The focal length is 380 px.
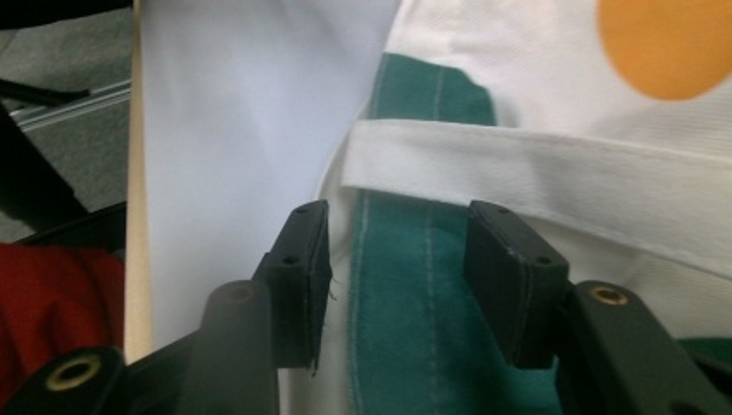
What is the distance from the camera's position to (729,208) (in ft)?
0.214

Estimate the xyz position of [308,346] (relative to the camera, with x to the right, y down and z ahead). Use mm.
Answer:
(-11, 26, 71)

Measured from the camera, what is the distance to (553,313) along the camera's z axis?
69mm

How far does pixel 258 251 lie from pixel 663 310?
130mm

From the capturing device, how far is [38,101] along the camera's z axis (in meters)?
1.070

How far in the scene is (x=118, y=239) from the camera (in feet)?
1.095

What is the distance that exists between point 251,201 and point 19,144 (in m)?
0.281

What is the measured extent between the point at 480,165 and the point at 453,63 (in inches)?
2.06

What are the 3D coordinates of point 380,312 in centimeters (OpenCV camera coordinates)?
(0.4, 2.6, 9.3)

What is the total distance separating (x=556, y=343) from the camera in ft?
0.223

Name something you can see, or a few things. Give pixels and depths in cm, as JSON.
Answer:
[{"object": "bag", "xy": [415, 286], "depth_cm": 9.4}, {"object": "white strap", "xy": [537, 168], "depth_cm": 8.5}]

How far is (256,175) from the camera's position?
16.6 cm

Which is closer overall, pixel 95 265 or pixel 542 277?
pixel 542 277

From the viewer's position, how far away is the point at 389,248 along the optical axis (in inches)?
3.85

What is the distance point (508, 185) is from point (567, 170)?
1.3 cm

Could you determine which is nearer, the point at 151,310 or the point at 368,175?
the point at 368,175

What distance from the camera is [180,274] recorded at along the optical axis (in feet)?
0.481

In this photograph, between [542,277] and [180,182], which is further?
[180,182]
